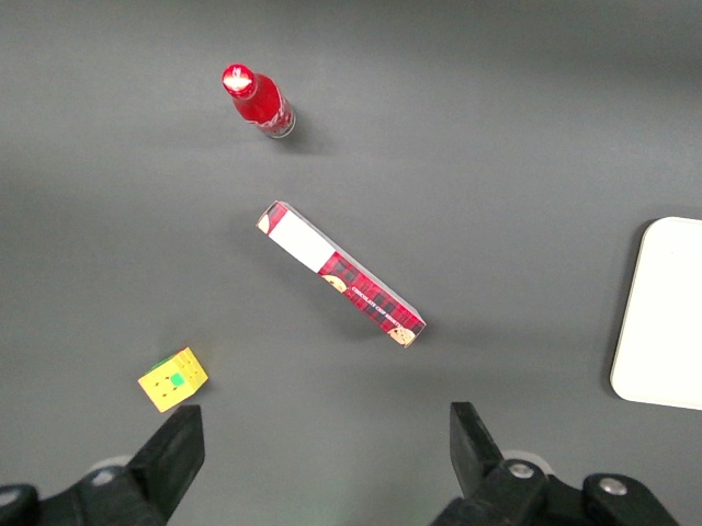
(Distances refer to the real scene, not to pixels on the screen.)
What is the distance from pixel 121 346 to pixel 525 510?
2.037 feet

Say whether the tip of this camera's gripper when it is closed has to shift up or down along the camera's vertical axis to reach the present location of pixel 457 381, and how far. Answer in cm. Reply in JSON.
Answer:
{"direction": "down", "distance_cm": 10.5}

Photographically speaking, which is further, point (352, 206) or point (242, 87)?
point (352, 206)

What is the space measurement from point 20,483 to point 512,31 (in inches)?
36.31

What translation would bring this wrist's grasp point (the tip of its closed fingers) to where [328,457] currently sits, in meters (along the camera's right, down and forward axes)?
(-0.025, 0.221, 0.450)

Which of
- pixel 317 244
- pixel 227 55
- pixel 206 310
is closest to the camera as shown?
pixel 317 244

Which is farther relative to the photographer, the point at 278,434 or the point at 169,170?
the point at 278,434

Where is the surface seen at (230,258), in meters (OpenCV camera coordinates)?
(-0.165, -0.014, 0.571)

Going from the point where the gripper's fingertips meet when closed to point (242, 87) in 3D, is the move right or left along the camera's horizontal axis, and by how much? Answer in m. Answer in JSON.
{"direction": "left", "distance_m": 0.079}

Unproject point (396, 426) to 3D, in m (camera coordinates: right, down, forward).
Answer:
(0.060, 0.225, 0.604)

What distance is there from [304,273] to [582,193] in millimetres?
379

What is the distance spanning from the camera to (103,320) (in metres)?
0.585

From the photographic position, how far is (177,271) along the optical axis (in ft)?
1.883

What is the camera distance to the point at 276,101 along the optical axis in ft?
1.344

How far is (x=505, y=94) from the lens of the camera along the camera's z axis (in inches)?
21.04

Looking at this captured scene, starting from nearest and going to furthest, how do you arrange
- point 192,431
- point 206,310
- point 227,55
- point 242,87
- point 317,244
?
point 192,431, point 242,87, point 317,244, point 227,55, point 206,310

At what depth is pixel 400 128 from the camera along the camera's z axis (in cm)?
54.2

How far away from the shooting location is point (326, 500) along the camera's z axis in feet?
2.049

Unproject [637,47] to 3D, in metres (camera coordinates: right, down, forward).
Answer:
(0.351, -0.274, 0.524)

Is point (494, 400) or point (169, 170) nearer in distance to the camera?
point (169, 170)

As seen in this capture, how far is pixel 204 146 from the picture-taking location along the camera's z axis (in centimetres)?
54.8

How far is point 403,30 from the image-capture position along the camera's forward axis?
0.524 m

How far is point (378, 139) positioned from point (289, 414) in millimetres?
398

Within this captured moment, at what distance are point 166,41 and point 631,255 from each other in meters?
0.661

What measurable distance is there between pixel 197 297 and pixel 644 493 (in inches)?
22.02

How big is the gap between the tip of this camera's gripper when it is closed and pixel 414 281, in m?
0.420

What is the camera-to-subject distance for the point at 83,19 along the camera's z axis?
1.723 ft
